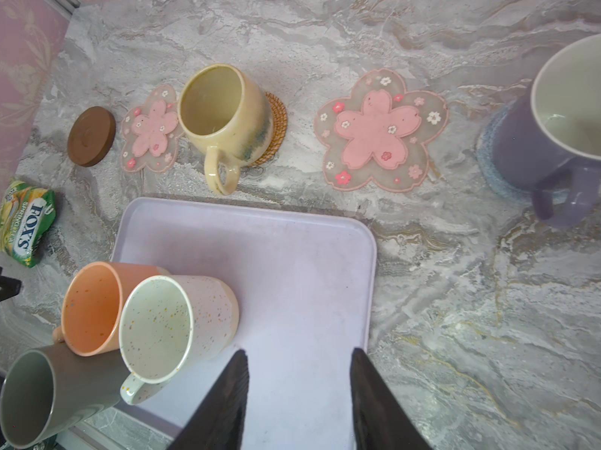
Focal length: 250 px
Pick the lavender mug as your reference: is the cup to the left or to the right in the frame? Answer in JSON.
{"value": "left"}
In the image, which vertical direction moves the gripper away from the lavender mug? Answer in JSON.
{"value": "down"}
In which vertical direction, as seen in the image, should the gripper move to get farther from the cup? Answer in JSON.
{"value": "down"}
